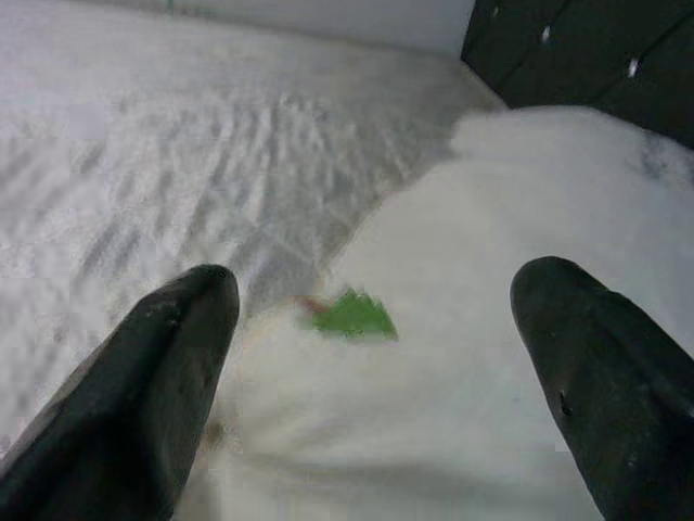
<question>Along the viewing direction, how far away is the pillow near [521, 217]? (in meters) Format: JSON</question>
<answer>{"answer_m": 0.270}</answer>
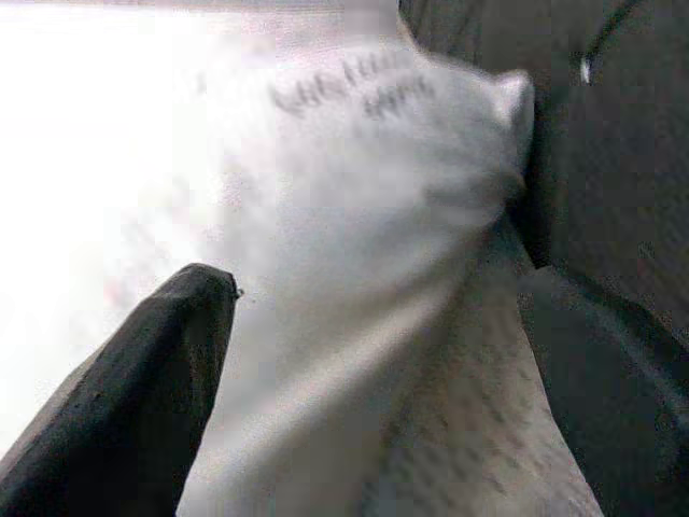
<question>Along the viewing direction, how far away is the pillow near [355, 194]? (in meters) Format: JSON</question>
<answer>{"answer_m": 0.246}</answer>
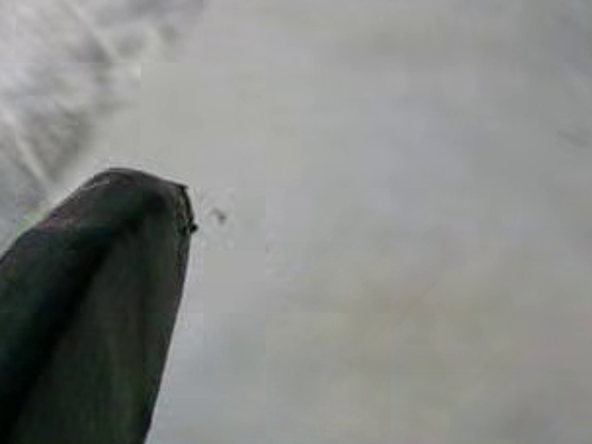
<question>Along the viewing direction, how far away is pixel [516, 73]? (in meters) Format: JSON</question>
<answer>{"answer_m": 0.238}</answer>
